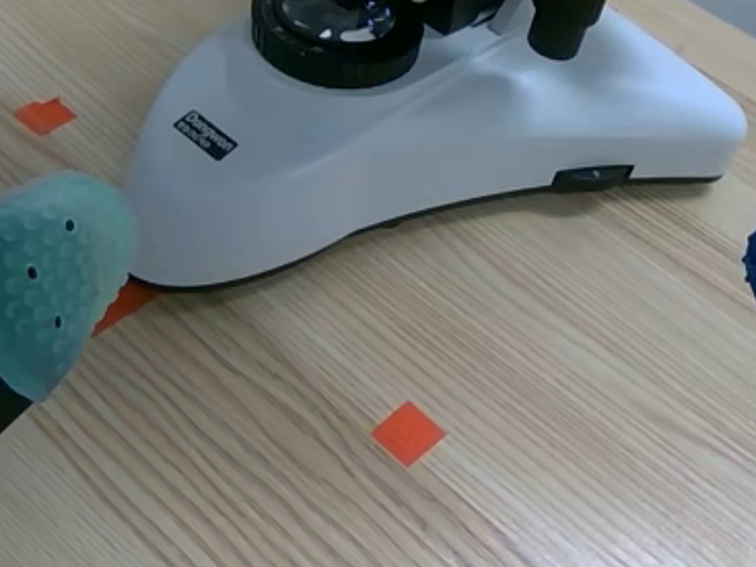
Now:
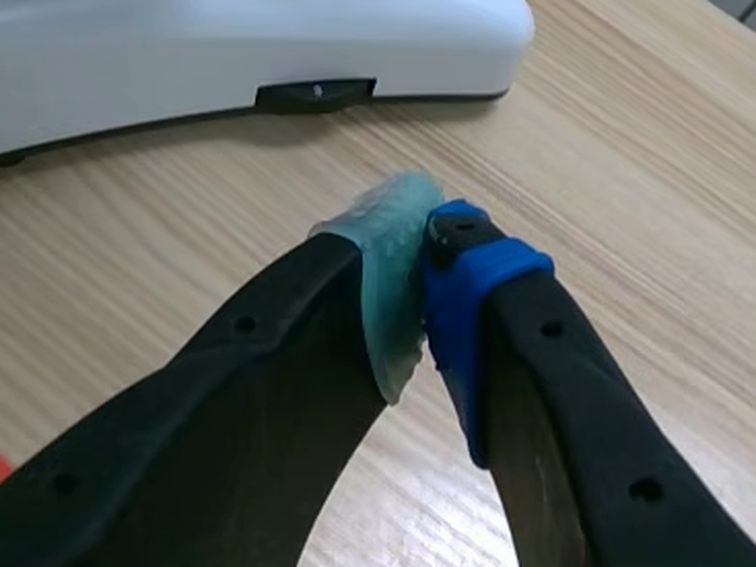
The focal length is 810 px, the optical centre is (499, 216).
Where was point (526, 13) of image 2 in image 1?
[740, 114]
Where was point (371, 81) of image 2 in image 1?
[630, 167]
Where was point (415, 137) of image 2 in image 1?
[656, 209]
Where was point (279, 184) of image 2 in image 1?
[568, 243]
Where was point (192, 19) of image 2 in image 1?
[527, 123]
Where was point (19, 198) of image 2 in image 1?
[402, 249]
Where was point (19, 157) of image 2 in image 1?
[400, 221]
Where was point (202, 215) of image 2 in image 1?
[521, 264]
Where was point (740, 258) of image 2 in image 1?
out of view
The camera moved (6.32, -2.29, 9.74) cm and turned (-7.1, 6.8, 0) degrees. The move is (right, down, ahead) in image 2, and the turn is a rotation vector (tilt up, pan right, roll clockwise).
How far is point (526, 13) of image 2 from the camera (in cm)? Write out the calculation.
Same point in image 1: (740, 114)
Lens distortion: small
Without the rotation = (740, 114) rotated by (7.1, -6.8, 0) degrees = (643, 14)
Parallax in x = 643 - 526 = 117 px
Pixels from centre = 643 - 499 = 144 px
Depth = (focal length * move right - pixels from centre * move ahead) / parallax = (810 * 6.32 - 144 * 9.74) / 117 = (5119.2 - 1402.56) / 117 = 3716.64 / 117 = 31.8 cm
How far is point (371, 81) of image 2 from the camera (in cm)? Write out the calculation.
Same point in image 1: (630, 167)
Lens distortion: small
Without the rotation = (630, 167) rotated by (7.1, -6.8, 0) degrees = (534, 66)
Parallax in x = 534 - 371 = 163 px
Pixels from centre = 534 - 499 = 35 px
Depth = (focal length * move right - pixels from centre * move ahead) / parallax = (810 * 6.32 - 35 * 9.74) / 163 = (5119.2 - 340.9) / 163 = 4778.3 / 163 = 29.3 cm
